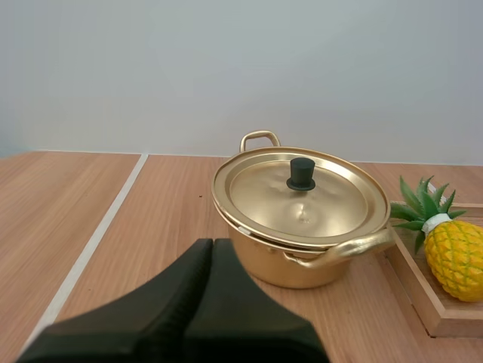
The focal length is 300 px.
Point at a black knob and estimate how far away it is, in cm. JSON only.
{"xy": [303, 166], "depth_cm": 27.2}
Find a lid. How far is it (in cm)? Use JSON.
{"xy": [300, 198], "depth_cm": 27.1}
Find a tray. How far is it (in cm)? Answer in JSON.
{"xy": [447, 317], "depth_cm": 23.0}
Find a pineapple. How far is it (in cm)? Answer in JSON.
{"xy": [453, 242], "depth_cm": 25.1}
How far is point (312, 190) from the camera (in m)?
0.28
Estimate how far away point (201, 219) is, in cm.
35.6
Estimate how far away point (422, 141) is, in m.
0.48
